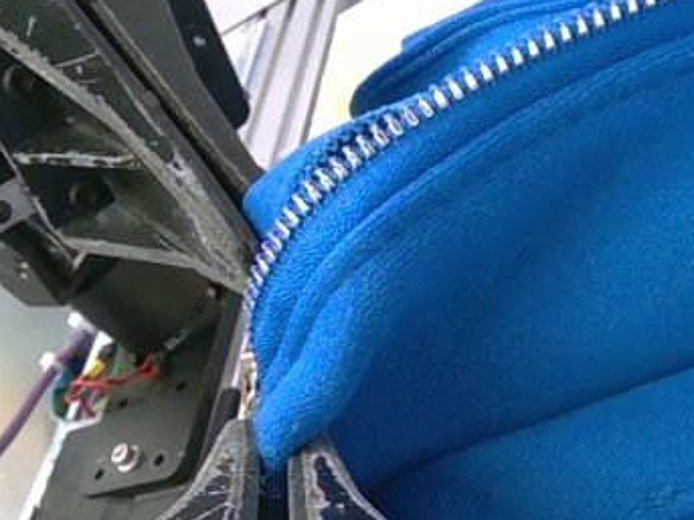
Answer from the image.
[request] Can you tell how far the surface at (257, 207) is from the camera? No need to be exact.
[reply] About 6 inches.
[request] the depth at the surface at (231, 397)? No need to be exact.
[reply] About 15 inches.
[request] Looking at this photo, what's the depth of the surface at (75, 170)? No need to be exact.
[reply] About 8 inches.
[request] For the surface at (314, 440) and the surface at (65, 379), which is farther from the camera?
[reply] The surface at (65, 379).
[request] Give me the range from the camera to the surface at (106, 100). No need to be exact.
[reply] About 6 inches.
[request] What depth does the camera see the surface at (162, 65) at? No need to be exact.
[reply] About 7 inches.
